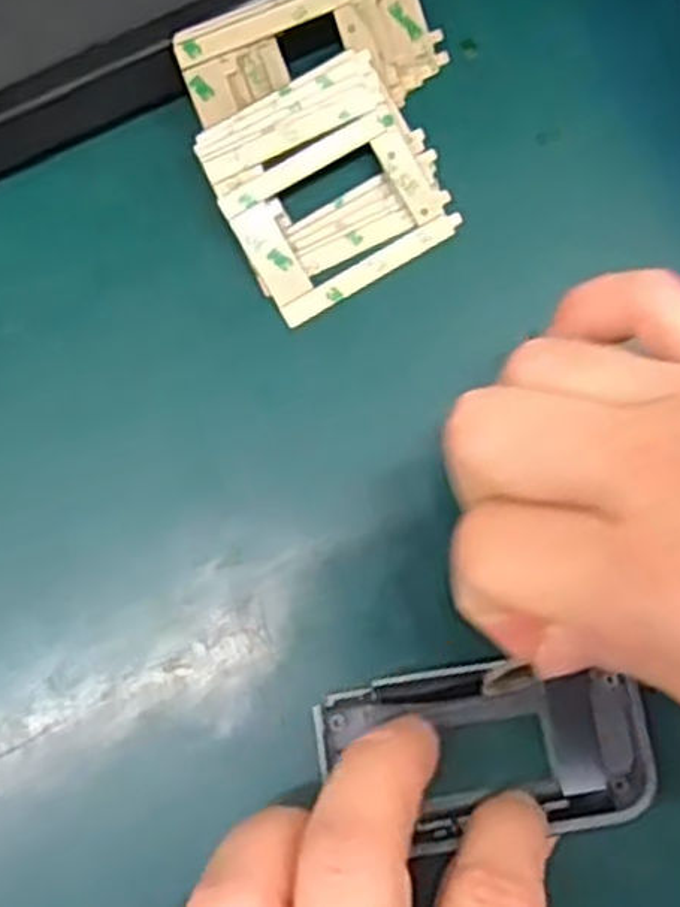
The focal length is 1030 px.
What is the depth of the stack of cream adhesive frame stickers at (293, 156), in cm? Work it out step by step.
Edge pixels: (234, 237), (422, 131)
Actual size ≈ 5.9 cm
Size in pixels = √((422 − 234)² + (237 − 131)²) = 216 px
Distance from the camera = focal length × actual size / size in pixels = 1030 × 5.9 / 216 = 28.1 cm
